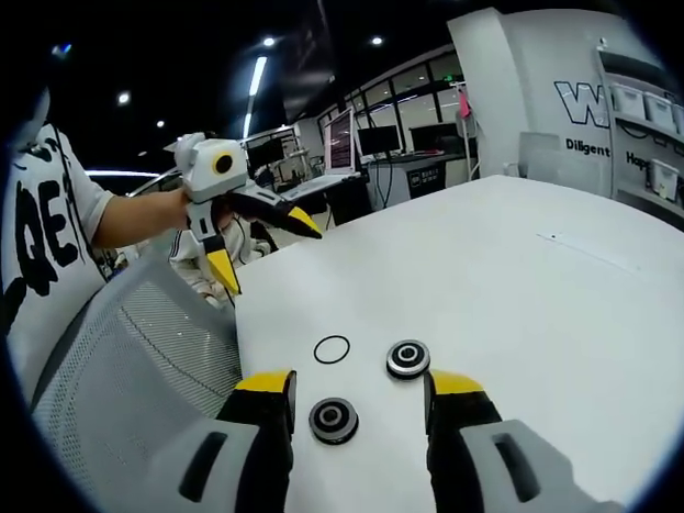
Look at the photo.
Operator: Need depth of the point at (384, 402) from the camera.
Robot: It's about 17.9 centimeters away.
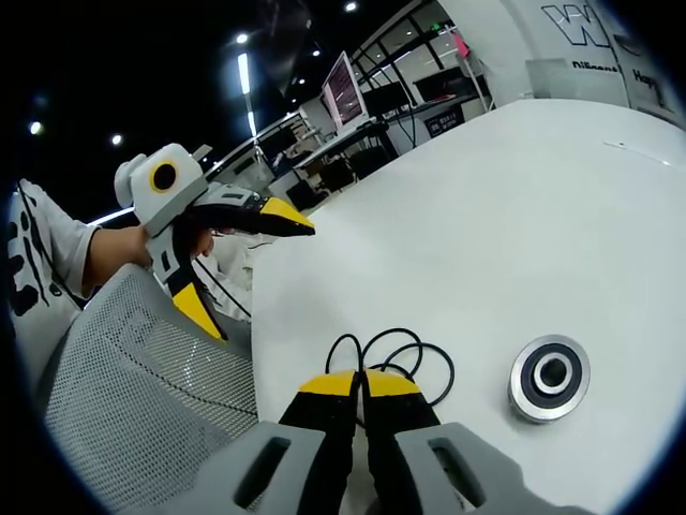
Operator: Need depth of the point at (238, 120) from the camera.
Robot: It's about 334.7 centimeters away.
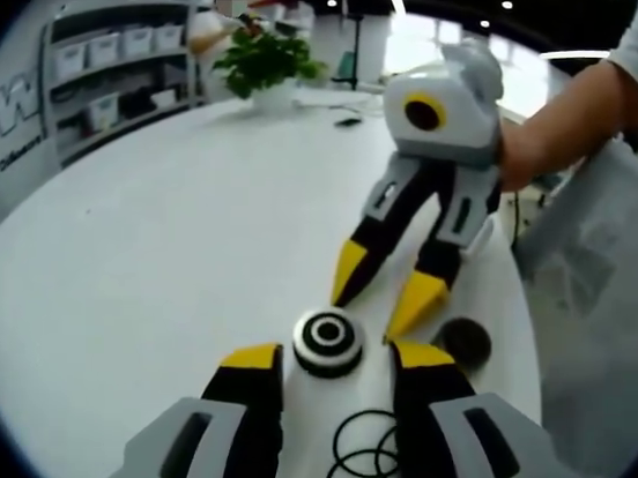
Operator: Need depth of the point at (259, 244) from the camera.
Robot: It's about 22.6 centimeters away.
